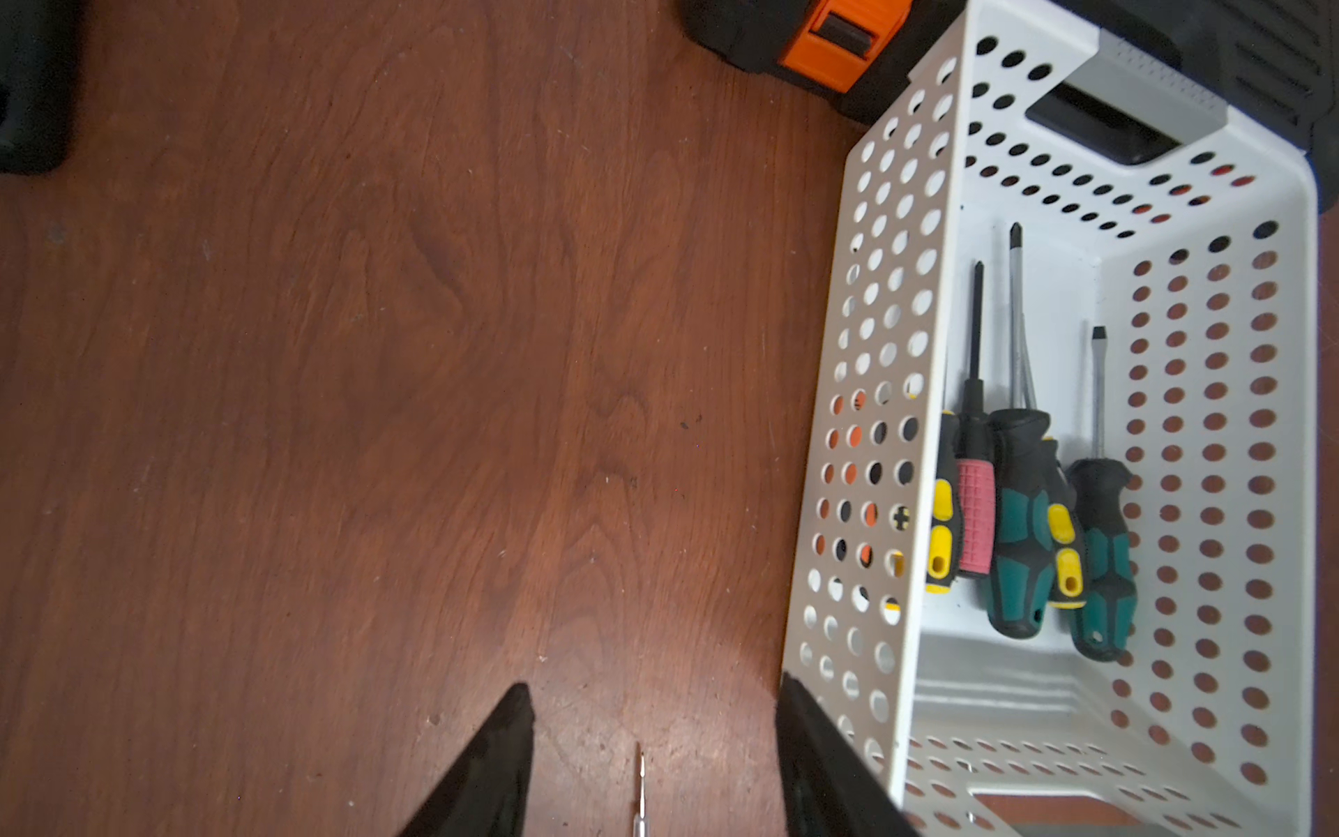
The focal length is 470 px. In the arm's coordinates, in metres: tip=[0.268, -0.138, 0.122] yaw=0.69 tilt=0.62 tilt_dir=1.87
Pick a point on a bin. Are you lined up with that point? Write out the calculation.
Bin: at (884, 363)
Going straight down, the gripper lands at: (584, 584)
Offset right in the image ≈ 0.113 m
Offset up in the image ≈ 0.085 m
Image right, in the arm's axes = (cos(yaw), sin(yaw)) = (cos(0.69), sin(0.69)) = (0.771, 0.637)
Image up, in the arm's axes = (-sin(yaw), cos(yaw)) = (-0.637, 0.771)
Move = offset right × image right + offset up × image up = 0.113 × (0.771, 0.637) + 0.085 × (-0.637, 0.771) = (0.033, 0.138) m
New position = tip + move = (0.268, -0.138) + (0.033, 0.138) = (0.301, 0.000) m
Length of the move = √(0.033² + 0.138²) = 0.142 m
Lined up (within 0.02 m)? 0.142 ≥ 0.02, so no
